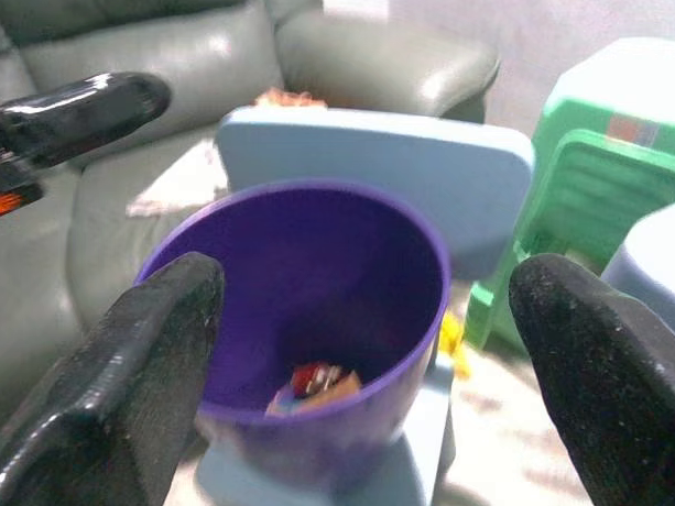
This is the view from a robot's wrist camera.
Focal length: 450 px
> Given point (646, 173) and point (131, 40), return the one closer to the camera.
point (646, 173)
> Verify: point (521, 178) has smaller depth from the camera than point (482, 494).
yes
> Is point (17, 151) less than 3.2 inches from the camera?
no
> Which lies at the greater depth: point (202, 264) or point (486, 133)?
point (486, 133)
